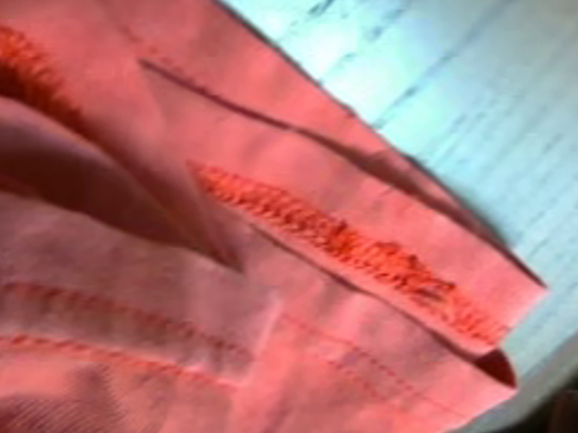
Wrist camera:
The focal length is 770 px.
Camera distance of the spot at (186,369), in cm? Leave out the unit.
13
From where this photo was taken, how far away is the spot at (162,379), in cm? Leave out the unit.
13
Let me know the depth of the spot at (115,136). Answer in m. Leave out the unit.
0.12
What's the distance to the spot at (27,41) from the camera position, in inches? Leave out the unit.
4
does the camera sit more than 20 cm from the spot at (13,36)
No
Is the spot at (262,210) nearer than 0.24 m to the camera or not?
Yes
